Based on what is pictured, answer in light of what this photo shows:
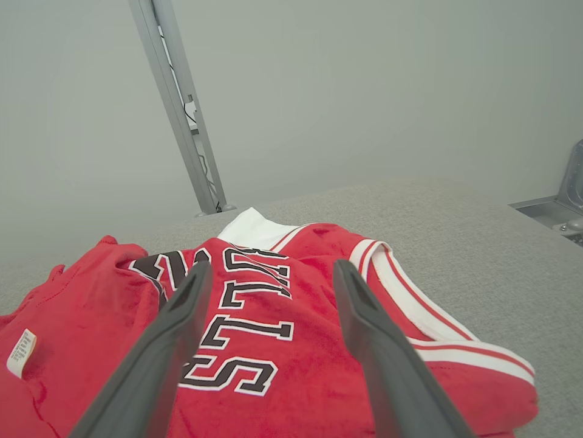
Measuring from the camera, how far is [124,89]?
0.56 m

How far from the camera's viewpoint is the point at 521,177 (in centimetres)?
82.6

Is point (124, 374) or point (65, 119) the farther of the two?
point (65, 119)

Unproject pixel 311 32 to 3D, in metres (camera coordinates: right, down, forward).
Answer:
(0.039, -0.366, 0.585)

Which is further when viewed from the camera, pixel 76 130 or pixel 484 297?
pixel 76 130

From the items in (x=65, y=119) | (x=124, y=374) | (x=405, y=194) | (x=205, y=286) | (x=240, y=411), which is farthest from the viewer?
(x=65, y=119)

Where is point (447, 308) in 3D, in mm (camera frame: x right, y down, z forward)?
(114, 66, 227)

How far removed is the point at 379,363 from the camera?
2.80 inches

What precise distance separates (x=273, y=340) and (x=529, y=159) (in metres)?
0.90

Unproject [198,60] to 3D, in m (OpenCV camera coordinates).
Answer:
(-0.186, -0.316, 0.577)

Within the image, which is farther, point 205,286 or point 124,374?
point 205,286

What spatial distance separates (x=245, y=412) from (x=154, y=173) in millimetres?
605

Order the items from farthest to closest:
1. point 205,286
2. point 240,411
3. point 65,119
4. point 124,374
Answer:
point 65,119 → point 240,411 → point 205,286 → point 124,374

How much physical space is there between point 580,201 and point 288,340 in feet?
3.46

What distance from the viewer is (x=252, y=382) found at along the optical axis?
6.96 inches

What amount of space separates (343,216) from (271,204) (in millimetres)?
119

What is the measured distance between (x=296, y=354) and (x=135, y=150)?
1.971 ft

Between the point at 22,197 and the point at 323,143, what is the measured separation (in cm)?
70.0

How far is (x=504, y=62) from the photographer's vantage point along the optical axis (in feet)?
2.19

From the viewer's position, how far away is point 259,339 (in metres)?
0.20

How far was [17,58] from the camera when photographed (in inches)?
19.67

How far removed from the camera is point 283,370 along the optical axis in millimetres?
181

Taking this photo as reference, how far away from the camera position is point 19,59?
0.50m
